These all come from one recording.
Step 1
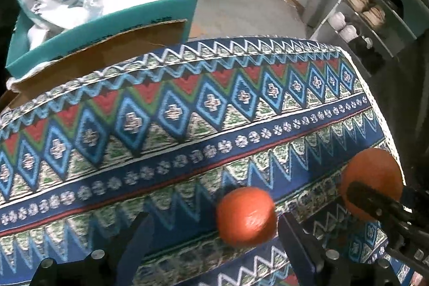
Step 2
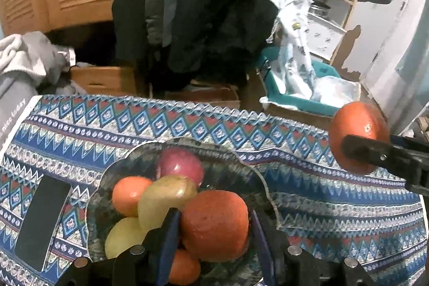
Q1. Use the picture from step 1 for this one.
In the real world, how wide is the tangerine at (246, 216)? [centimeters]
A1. 4.2 centimeters.

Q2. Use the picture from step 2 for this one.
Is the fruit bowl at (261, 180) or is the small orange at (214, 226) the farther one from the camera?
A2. The fruit bowl.

